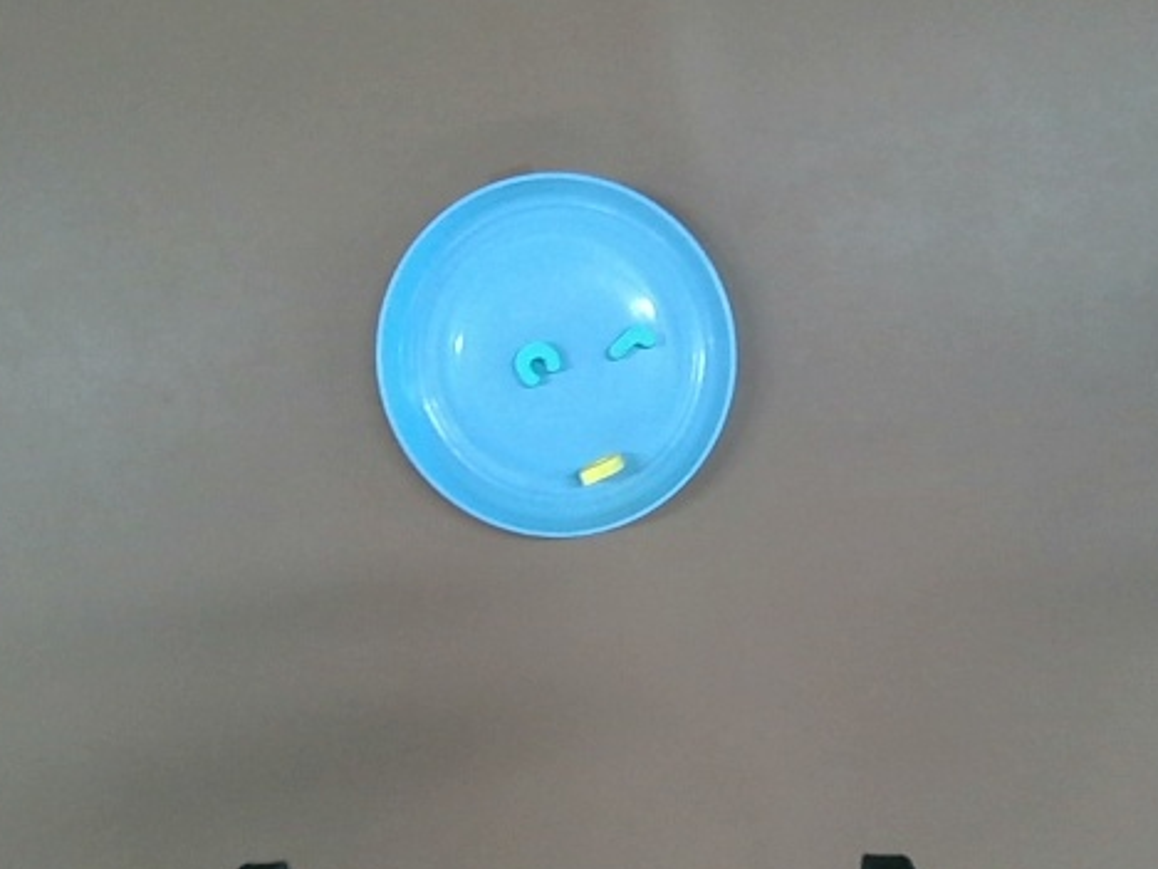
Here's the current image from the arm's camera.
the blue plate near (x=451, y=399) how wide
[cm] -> 19.8 cm
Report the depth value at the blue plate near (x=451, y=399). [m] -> 0.544 m
